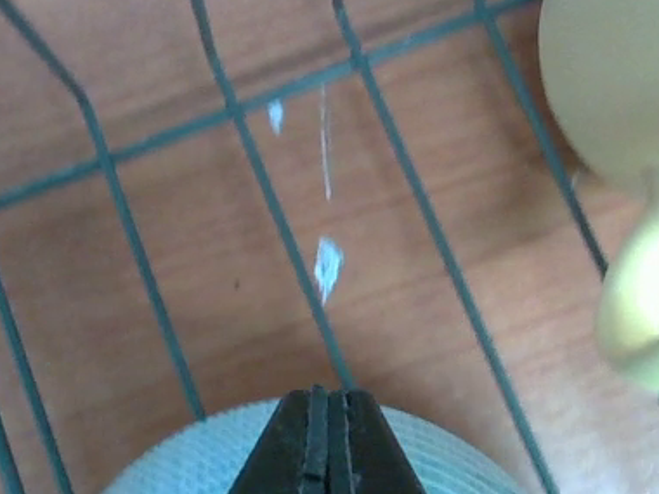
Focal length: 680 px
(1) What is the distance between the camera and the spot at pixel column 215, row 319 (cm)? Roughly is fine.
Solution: Around 16 cm.
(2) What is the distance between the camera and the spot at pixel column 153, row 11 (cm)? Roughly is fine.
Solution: Around 16 cm.
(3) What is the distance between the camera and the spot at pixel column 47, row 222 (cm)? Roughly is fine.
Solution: Around 16 cm.
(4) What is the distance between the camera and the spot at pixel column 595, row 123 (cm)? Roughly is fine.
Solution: Around 13 cm.
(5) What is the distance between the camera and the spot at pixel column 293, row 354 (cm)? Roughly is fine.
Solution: Around 16 cm.
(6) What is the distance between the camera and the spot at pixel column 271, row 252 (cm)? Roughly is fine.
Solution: Around 16 cm.
